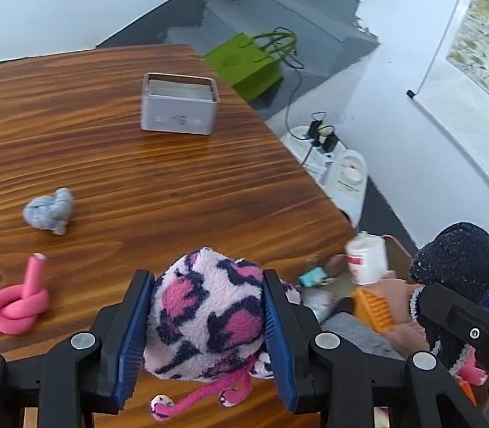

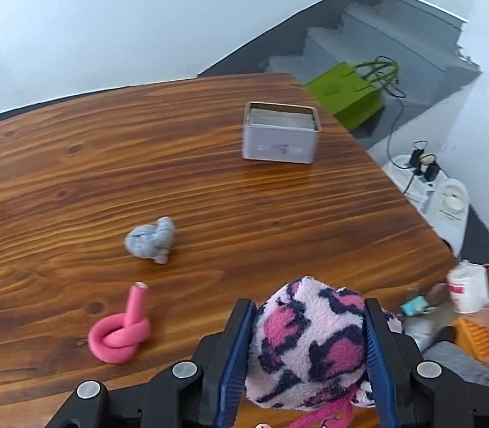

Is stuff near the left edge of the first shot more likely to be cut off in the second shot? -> no
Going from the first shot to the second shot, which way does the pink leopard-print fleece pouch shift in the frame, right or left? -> right
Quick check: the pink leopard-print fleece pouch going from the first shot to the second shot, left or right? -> right
